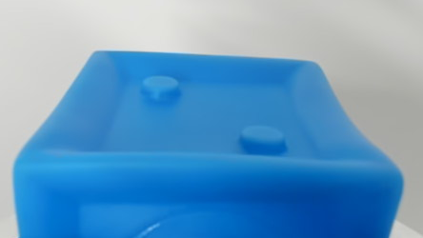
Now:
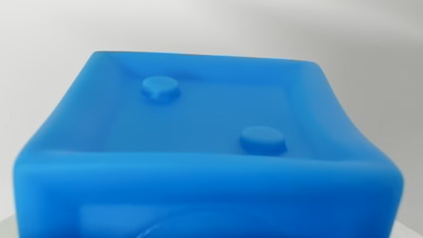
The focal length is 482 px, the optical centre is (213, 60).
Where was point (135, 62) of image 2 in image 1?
moved
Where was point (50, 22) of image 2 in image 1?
out of view
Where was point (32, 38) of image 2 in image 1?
out of view
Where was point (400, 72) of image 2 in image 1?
out of view
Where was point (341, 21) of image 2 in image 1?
out of view
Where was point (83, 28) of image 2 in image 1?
out of view
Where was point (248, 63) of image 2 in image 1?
moved
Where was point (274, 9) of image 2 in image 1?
out of view
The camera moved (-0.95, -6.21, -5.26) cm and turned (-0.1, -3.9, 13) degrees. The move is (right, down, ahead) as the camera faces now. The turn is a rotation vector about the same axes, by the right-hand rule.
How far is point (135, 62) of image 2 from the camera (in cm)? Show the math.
In image 1: it moved, so can't triangulate
Depth by eye ≈ 10.7 cm
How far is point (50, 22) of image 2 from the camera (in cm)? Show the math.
In image 1: out of view, so can't triangulate
Depth by eye ≈ 23.8 cm
